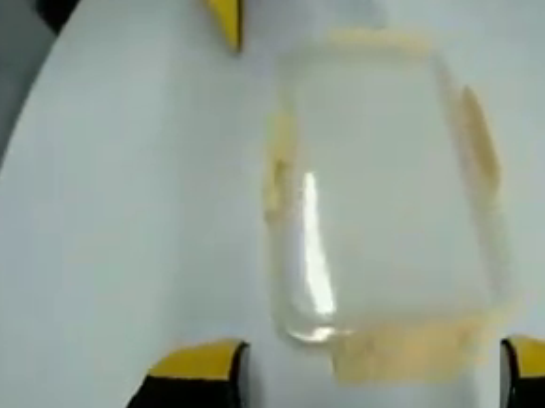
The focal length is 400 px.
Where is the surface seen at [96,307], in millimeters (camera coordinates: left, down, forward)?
(85, 49, 171)

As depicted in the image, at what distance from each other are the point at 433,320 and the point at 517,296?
4.4 cm

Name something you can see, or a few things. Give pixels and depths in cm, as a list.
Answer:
- side latches (476, 143): 19.8 cm

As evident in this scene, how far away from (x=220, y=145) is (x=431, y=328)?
5.39 inches

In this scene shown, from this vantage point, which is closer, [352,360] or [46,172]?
[352,360]

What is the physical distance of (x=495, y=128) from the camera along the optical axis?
0.203 meters

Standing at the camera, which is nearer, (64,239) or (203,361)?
(203,361)

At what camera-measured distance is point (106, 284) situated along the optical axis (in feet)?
0.578

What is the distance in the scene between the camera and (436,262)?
0.169 m

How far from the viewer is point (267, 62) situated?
0.778ft

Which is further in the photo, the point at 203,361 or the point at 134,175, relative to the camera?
the point at 134,175

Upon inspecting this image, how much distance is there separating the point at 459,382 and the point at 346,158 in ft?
0.398

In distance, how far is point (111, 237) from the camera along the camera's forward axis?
0.187 m

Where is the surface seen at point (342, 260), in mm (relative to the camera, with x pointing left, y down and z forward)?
(-31, 25, 174)

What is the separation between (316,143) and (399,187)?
0.159ft

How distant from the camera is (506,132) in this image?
0.659 ft

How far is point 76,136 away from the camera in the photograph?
0.219m

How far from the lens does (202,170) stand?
202mm
